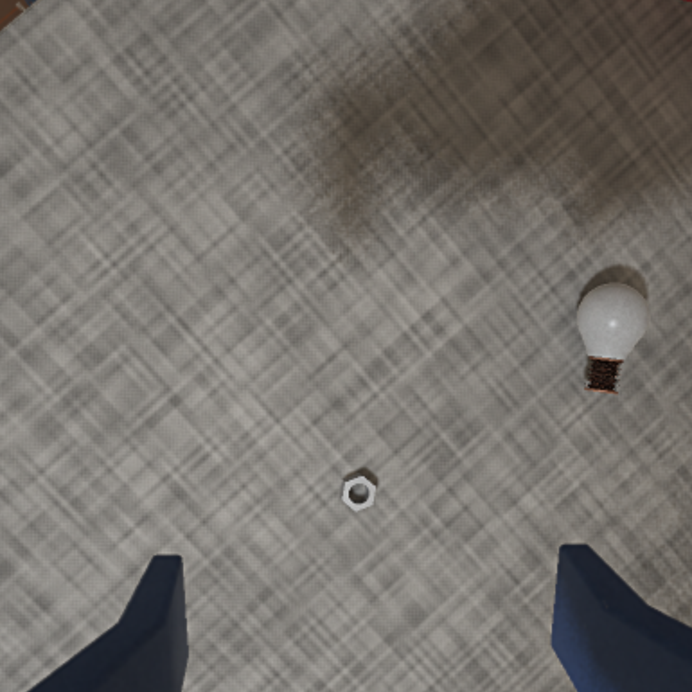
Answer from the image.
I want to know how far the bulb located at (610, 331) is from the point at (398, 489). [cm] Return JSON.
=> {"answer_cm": 10.5}
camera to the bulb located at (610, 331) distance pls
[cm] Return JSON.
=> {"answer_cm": 30.3}
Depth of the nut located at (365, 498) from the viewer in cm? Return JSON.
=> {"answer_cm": 30.8}
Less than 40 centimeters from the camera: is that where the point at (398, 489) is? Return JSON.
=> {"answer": true}
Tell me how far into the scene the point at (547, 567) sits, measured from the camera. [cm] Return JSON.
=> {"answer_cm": 32.8}
